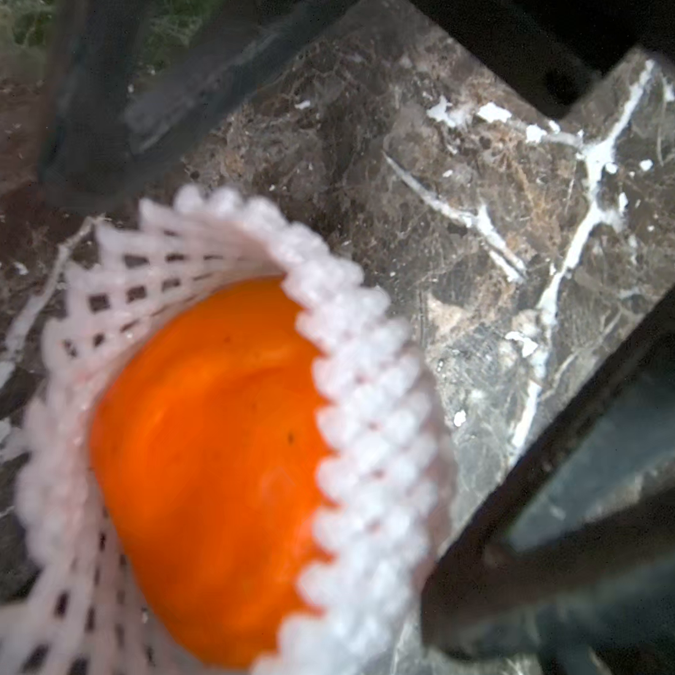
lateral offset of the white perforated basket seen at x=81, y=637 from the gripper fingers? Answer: Left by 4.5 cm
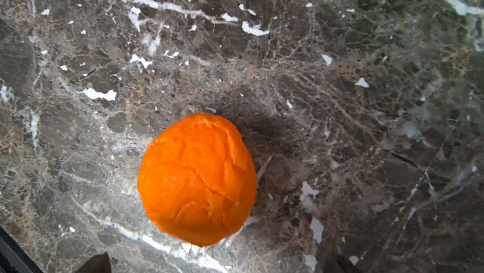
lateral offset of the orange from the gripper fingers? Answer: Left by 1.0 cm
